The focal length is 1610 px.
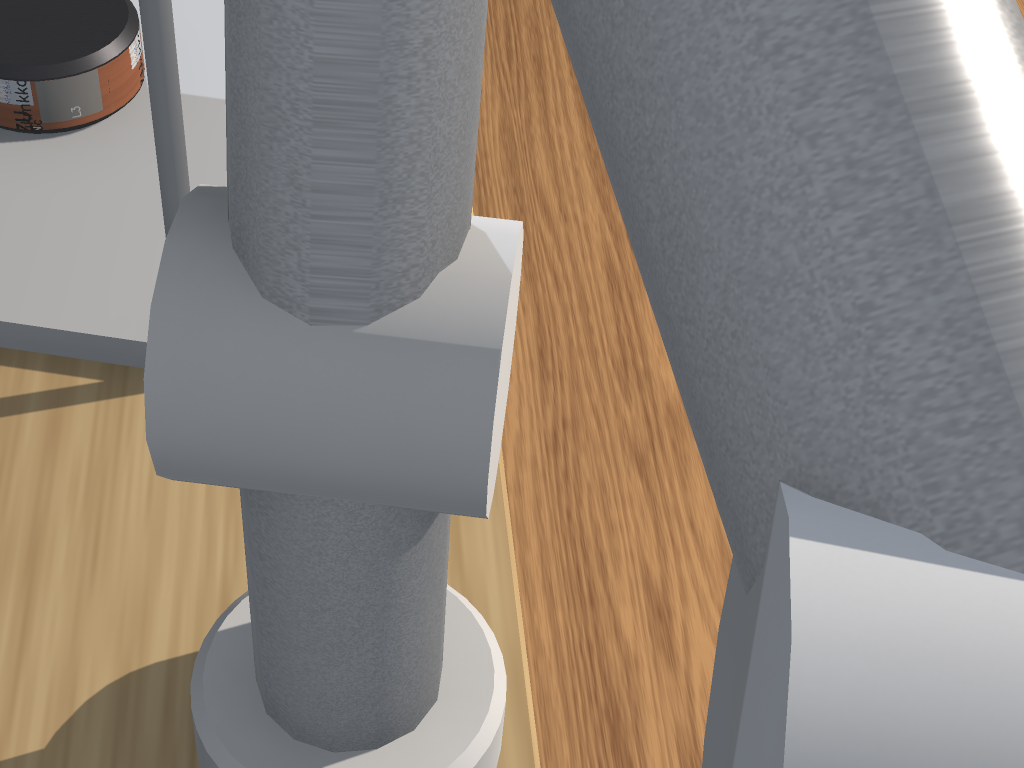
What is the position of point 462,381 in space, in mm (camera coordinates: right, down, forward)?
(-11, -1, 359)

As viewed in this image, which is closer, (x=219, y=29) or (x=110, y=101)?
(x=110, y=101)

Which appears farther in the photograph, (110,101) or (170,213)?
(110,101)

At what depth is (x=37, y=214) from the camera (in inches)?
26.23

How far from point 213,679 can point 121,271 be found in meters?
0.219

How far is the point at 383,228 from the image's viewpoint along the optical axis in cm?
34.7

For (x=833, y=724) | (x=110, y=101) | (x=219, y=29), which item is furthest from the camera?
(x=219, y=29)

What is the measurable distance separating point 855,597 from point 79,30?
606 millimetres

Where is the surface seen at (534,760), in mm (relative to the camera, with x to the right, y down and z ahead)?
(7, 120, 513)

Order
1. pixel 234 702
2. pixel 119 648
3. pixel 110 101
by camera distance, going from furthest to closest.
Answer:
1. pixel 110 101
2. pixel 119 648
3. pixel 234 702

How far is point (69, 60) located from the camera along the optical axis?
26.99 inches

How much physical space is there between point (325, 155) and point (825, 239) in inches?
6.91

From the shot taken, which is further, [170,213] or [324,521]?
[170,213]

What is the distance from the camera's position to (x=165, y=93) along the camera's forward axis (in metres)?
0.528

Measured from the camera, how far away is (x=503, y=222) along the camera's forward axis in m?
0.387

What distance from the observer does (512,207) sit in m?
1.794

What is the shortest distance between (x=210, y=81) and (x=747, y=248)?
0.593 m

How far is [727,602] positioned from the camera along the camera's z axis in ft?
0.728

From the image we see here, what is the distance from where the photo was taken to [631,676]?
1355mm

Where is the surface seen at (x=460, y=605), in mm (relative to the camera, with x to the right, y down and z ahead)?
(-16, 70, 511)

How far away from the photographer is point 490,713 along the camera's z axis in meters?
0.483

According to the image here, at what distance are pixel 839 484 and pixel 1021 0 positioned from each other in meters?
2.174

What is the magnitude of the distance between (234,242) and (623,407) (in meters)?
1.231
